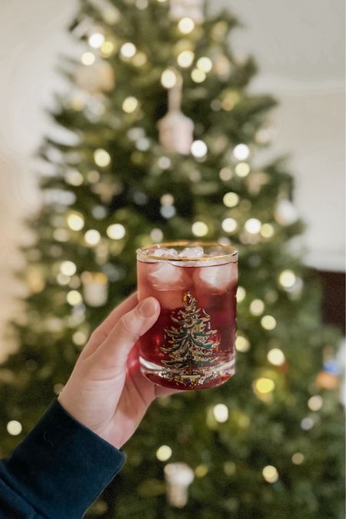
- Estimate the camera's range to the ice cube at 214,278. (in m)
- Close to 0.565 m.
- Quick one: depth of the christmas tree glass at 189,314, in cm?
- I'd say 56.2 cm.
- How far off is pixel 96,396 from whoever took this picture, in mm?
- Somewhere near 588 mm.
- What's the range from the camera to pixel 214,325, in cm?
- 57.1 cm from the camera.
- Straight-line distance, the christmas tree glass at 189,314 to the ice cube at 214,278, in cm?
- Best guess: 3.4 cm.
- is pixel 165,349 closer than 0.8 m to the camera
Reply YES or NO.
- YES
